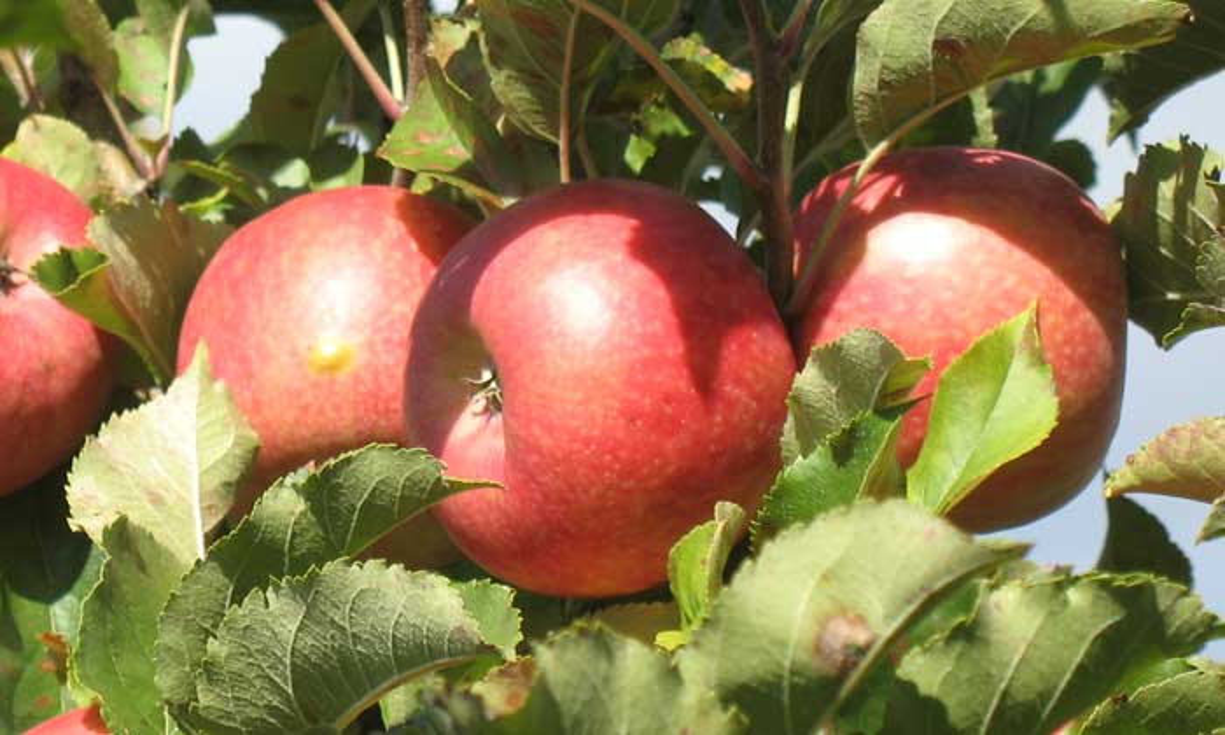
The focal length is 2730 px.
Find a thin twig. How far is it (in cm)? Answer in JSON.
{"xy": [846, 202], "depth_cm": 52.3}
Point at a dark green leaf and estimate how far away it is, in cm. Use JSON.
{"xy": [294, 545], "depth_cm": 47.5}
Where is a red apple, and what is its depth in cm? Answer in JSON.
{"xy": [595, 384], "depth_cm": 49.9}
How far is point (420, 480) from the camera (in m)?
0.482
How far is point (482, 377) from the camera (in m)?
0.529
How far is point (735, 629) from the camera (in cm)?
41.2
